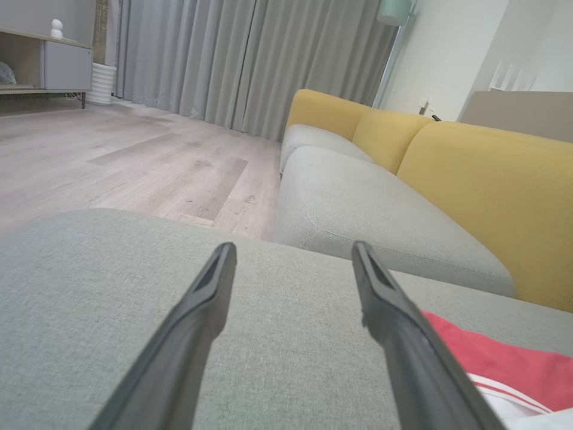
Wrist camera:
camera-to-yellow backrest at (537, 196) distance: 0.74 m
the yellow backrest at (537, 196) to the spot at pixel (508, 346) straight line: 0.66 m
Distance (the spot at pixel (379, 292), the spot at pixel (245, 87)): 3.71 m
